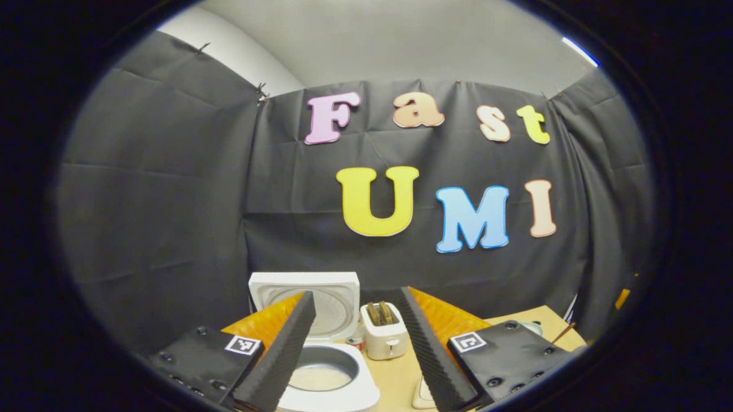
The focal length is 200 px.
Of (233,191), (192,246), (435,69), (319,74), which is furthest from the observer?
(319,74)

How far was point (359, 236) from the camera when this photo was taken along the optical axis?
2.864 feet

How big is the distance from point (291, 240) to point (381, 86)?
3.534 feet

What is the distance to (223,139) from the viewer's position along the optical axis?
0.785m

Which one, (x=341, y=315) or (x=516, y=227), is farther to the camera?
(x=516, y=227)

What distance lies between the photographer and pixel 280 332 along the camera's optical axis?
0.083 meters

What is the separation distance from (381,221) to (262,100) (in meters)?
1.184

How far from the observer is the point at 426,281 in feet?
2.695

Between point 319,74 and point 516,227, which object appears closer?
point 516,227

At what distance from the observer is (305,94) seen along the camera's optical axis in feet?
3.366

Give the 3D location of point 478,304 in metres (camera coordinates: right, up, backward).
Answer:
(0.566, -0.554, -0.765)

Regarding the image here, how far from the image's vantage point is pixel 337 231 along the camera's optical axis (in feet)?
2.909

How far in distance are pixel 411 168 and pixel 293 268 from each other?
775 mm

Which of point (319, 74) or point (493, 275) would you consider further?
point (319, 74)

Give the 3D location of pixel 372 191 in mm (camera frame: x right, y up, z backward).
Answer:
(27, 71, -890)

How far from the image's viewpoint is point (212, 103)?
0.654 metres

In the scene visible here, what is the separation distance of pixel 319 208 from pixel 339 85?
0.858 m

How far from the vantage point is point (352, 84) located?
99.3 centimetres

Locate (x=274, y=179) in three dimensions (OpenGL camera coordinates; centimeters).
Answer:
(-47.9, 15.7, -95.3)

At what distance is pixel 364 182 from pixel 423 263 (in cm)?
48.6

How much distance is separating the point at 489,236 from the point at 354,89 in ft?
3.760

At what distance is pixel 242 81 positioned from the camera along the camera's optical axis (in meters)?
0.829

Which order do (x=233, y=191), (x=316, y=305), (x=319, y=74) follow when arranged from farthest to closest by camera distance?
(x=319, y=74), (x=233, y=191), (x=316, y=305)
